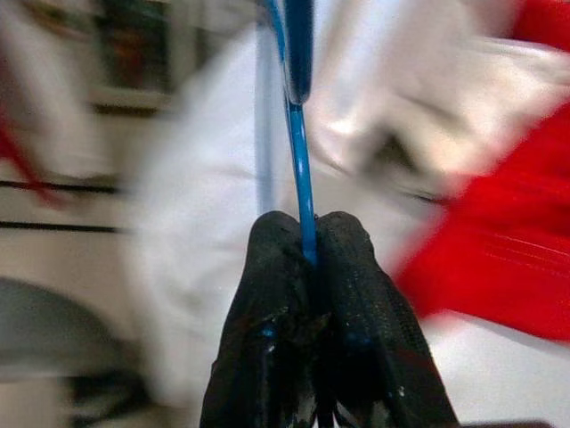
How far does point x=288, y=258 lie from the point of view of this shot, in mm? 73 mm.
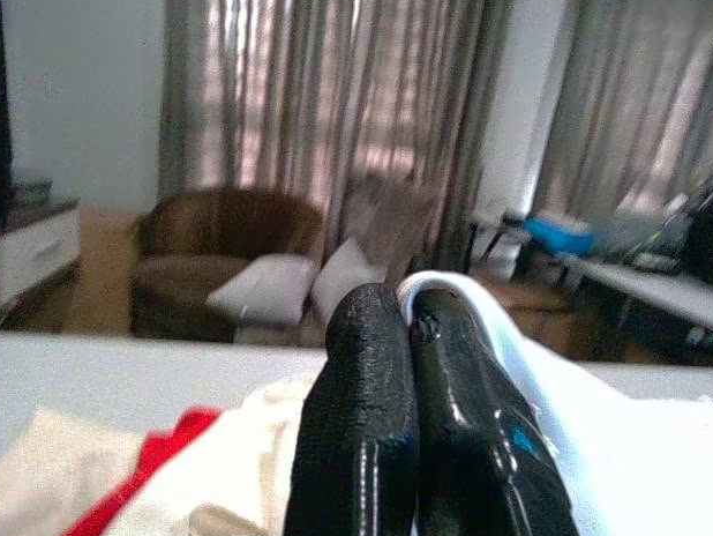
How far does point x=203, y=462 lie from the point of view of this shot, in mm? 288 mm.
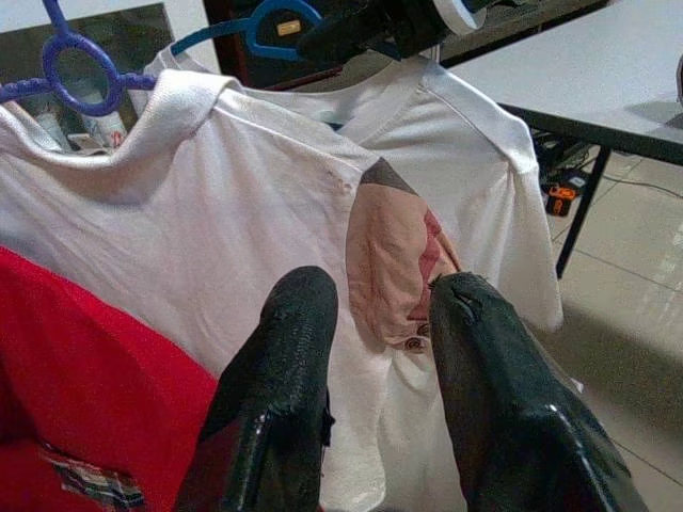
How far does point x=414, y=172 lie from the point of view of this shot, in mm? 319 mm.
